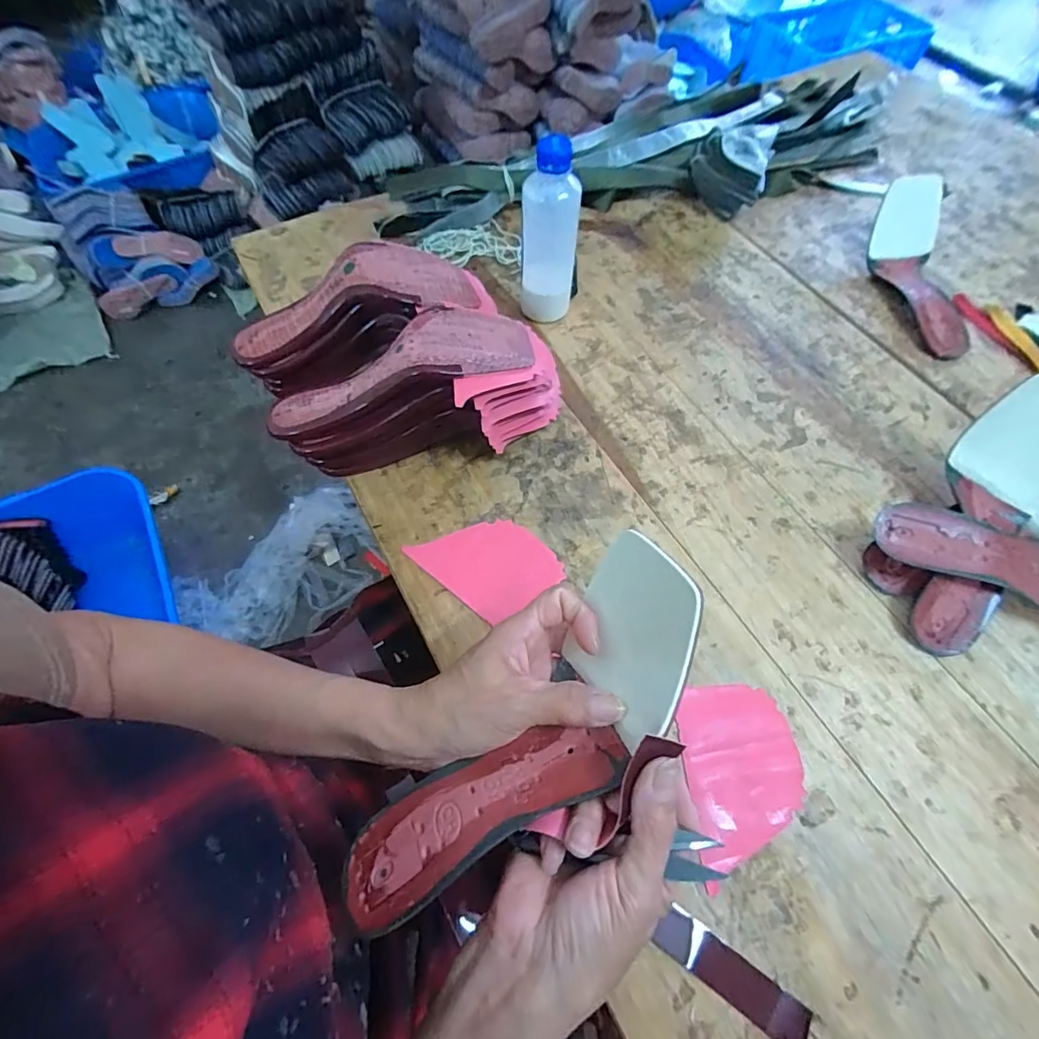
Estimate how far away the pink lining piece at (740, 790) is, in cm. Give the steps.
Edge pixels: (697, 686), (729, 873)
Actual size ≈ 13.9 cm
Size in pixels = √((729 − 697)² + (873 − 686)²) = 190 px
Focal length ≈ 500 px
Depth = focal length × actual size ÷ size in pixels = 500 × 13.9 ÷ 190 = 36.6 cm
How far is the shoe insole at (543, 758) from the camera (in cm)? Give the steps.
Edge pixels: (687, 574), (369, 938)
Actual size ≈ 26.1 cm
Size in pixels = √((687 − 369)² + (938 − 574)²) = 483 px
Depth = focal length × actual size ÷ size in pixels = 500 × 26.1 ÷ 483 = 27.0 cm
